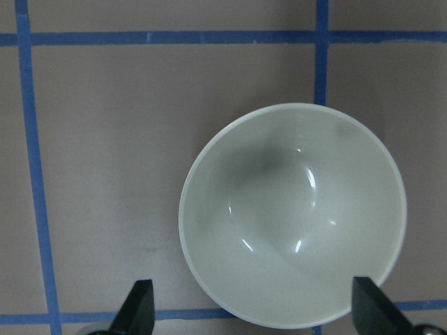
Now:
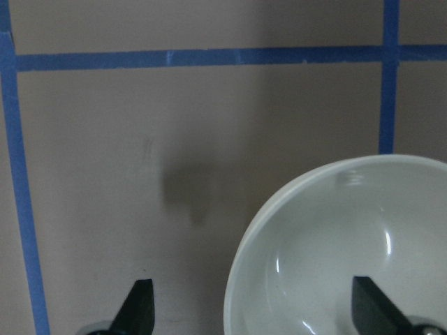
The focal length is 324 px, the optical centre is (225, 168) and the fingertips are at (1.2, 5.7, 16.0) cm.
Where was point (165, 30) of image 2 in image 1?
[146, 16]
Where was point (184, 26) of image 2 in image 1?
[160, 13]
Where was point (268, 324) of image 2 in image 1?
[220, 246]
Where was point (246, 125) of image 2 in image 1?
[208, 91]
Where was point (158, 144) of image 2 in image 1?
[139, 105]
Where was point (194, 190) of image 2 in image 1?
[168, 142]
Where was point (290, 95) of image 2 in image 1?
[242, 68]
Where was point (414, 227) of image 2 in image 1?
[337, 173]
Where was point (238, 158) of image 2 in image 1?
[201, 116]
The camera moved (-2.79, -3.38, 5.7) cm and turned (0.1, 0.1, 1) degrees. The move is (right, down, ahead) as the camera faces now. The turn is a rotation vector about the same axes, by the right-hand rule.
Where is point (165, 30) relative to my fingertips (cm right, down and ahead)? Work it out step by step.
In image 1: (146, 16)
Lens distortion: small
Without the rotation = (146, 16) rotated by (-0.1, -0.1, -1) degrees = (143, 18)
Shift in x = 143 - 165 = -22 px
Pixels from centre = 143 - 225 = -82 px
Depth = (focal length * move right - pixels from centre * move ahead) / shift = (324 * (-2.79) - (-82) * 5.7) / (-22) = (-903.96 - (-467.4)) / (-22) = -436.56 / (-22) = 19.8 cm
Right of the camera = (x - centre x) * depth / focal length = (165 - 225) * 19.8 / 324 = -3.7 cm
Down from the camera = (y - centre y) * depth / focal length = (30 - 168) * 19.8 / 324 = -8.4 cm
Offset = (right, down, depth) - fingertips = (-3.7, -8.4, 19.8) - (1.2, 5.7, 16.0) = (-4.9, -14.1, 3.8) cm
Between the fingers? no
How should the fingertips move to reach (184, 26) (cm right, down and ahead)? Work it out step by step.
In image 1: (160, 13)
Lens distortion: small
Without the rotation = (160, 13) rotated by (-0.1, -0.1, -1) degrees = (157, 15)
Shift in x = 157 - 184 = -27 px
Pixels from centre = 157 - 225 = -68 px
Depth = (focal length * move right - pixels from centre * move ahead) / shift = (324 * (-2.79) - (-68) * 5.7) / (-27) = (-903.96 - (-387.6)) / (-27) = -516.36 / (-27) = 19.1 cm
Right of the camera = (x - centre x) * depth / focal length = (184 - 225) * 19.1 / 324 = -2.4 cm
Down from the camera = (y - centre y) * depth / focal length = (26 - 168) * 19.1 / 324 = -8.4 cm
Offset = (right, down, depth) - fingertips = (-2.4, -8.4, 19.1) - (1.2, 5.7, 16.0) = (-3.6, -14.1, 3.1) cm
Between the fingers? no
